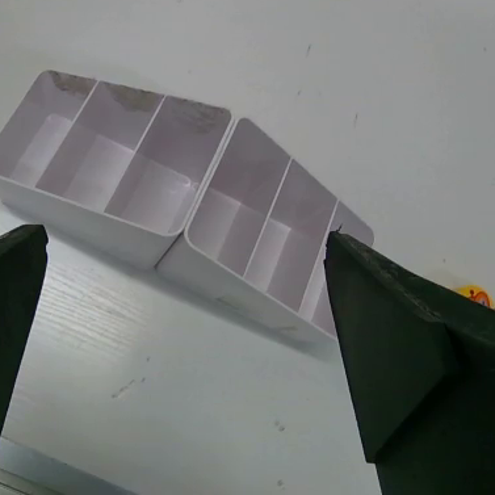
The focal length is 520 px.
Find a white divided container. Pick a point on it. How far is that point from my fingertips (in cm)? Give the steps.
Where the fingertips would meet: at (182, 242), depth ≈ 14.9 cm
White divided container: at (105, 160), depth ≈ 44.0 cm
Forward = object depth - fingertip depth = 44.0 - 14.9 = 29.1 cm
Right of the fingertips ≈ -7.7 cm
Down from the fingertips ≈ -3.7 cm
Distance = √(forward² + right² + down²) = √(29.1² + (-7.7)² + (-3.7)²) = 30.3 cm
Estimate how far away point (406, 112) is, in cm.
53.6
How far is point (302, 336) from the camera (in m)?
0.402
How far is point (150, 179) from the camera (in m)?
0.445
